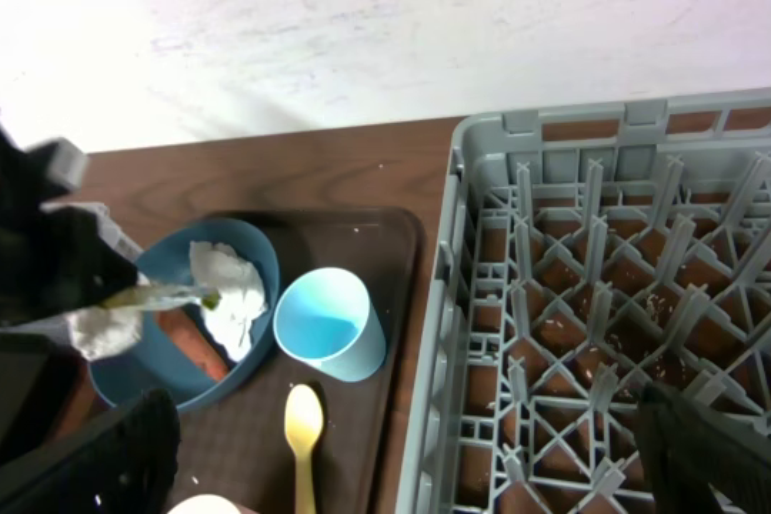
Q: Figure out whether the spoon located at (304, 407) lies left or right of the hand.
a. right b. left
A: b
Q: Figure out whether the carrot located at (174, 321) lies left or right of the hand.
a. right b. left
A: b
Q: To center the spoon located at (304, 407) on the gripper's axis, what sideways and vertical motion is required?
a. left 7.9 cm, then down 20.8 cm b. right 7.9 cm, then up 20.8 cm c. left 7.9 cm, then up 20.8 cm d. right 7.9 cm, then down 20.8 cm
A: a
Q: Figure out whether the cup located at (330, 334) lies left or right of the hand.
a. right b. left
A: b
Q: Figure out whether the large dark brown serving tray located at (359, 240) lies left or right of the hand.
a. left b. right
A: a
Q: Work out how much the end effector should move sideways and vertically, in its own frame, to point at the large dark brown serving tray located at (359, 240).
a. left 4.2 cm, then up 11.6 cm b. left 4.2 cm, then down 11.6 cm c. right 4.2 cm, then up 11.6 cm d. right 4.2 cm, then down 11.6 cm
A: b
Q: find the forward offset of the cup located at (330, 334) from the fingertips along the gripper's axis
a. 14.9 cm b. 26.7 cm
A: b
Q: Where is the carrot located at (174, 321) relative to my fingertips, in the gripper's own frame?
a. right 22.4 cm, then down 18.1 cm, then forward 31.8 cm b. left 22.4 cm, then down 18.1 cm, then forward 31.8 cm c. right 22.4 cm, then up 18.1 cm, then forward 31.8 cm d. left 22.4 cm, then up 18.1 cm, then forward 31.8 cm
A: b
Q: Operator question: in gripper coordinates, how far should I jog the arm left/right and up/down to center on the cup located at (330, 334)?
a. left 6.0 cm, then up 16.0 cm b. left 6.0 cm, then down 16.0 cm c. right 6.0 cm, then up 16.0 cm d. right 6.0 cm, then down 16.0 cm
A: b
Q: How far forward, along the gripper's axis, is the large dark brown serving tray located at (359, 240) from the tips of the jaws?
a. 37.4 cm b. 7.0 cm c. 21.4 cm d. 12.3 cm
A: a
